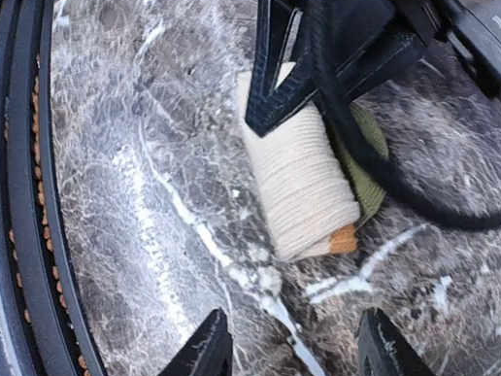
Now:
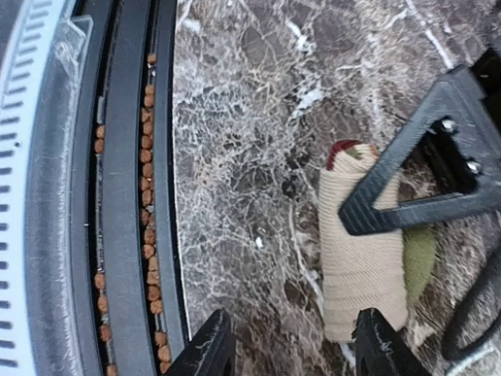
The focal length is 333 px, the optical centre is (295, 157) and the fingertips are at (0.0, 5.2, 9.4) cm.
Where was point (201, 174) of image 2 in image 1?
[70, 121]
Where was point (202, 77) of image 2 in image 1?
[70, 52]
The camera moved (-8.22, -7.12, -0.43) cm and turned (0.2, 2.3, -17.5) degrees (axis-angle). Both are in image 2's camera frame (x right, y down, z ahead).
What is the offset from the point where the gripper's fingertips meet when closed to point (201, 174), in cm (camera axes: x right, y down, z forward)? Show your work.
Match in image 1: (70, 121)
Lens distortion: too large to triangulate
Estimated depth ≈ 17.1 cm
Right of the camera = (x - centre x) * depth / focal length = (201 - 295) * 17.1 / 333 = -4.8 cm
Down from the camera = (y - centre y) * depth / focal length = (174 - 157) * 17.1 / 333 = 0.9 cm
Offset = (right, down, depth) - fingertips = (-4.8, 0.9, 17.1) - (0.0, 5.2, 9.4) = (-4.8, -4.3, 7.7) cm
Would the fingertips close on that exact spot? no
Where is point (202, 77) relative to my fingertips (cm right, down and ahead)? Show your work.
Match in image 1: (70, 52)
Lens distortion: too large to triangulate
Estimated depth ≈ 19.0 cm
Right of the camera ≈ -5.5 cm
Down from the camera ≈ -4.8 cm
Offset = (right, down, depth) - fingertips = (-5.5, -4.8, 19.0) - (0.0, 5.2, 9.4) = (-5.5, -10.0, 9.6) cm
Would the fingertips close on that exact spot? no
